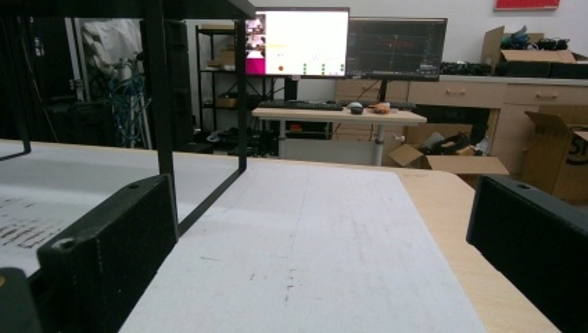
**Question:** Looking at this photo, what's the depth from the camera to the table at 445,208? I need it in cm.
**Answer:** 38.2

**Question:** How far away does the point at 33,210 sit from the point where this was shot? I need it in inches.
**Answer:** 11.6

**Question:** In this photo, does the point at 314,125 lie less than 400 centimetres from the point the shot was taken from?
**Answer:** Yes.

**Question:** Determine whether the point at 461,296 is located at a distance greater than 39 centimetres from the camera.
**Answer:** No.

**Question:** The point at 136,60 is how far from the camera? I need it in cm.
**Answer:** 239.5

